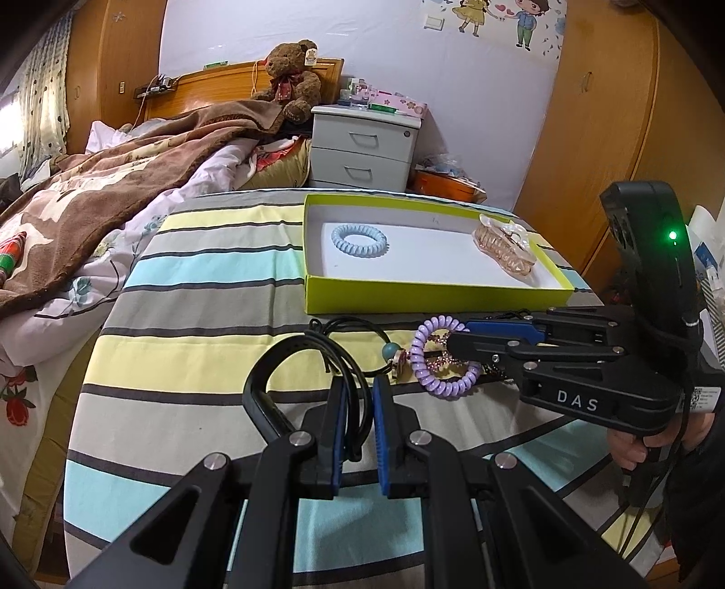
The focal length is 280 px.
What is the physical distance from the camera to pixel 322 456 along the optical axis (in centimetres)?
7.4

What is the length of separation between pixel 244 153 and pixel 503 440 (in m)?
0.920

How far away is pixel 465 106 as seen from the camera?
1.032m

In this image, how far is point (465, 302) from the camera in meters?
0.215

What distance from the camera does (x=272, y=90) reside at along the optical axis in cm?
89.6

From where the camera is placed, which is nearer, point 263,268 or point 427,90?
point 263,268

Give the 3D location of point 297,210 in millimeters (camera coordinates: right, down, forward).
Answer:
(-73, -122, 317)

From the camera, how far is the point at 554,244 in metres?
0.832

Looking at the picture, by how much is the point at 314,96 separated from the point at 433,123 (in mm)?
610

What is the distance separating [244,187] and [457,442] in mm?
802

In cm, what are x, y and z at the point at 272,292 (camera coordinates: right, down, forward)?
(-6.8, -1.5, 21.3)

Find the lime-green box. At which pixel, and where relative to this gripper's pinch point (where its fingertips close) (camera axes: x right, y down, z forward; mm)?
[435, 296], offset (58, -46, 73)

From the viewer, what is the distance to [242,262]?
0.772 ft

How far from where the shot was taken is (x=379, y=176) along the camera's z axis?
0.973 meters

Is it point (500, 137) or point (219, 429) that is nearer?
point (219, 429)

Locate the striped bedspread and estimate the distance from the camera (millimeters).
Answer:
[181, 398], 138 millimeters

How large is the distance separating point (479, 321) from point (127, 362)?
9.89 inches

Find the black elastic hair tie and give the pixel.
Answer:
[349,344]

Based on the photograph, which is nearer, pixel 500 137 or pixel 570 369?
pixel 570 369

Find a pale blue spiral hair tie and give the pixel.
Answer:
(360, 241)

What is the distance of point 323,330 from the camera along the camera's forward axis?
18.9cm
